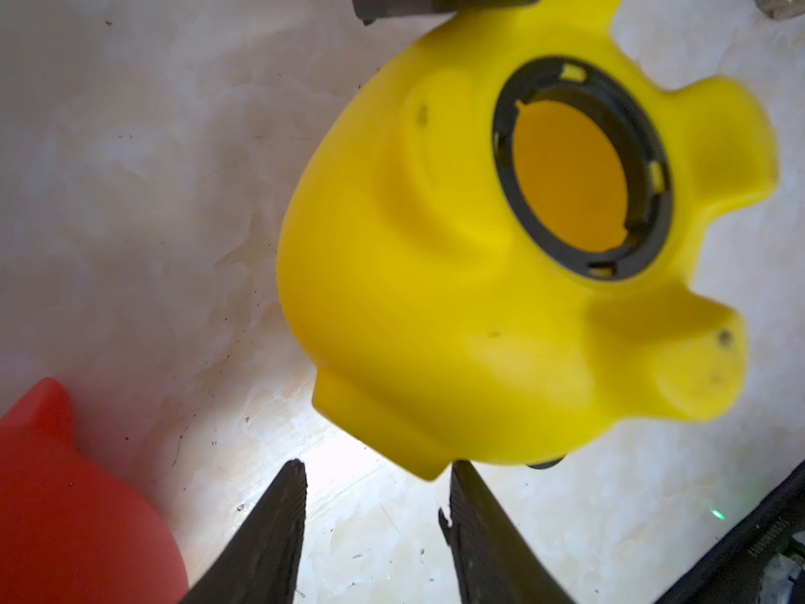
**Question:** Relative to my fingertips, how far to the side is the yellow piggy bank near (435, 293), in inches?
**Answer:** 0.5 in to the right

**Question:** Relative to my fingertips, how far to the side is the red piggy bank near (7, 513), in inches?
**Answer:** 3.3 in to the left

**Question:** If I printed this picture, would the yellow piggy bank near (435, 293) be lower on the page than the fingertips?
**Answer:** no

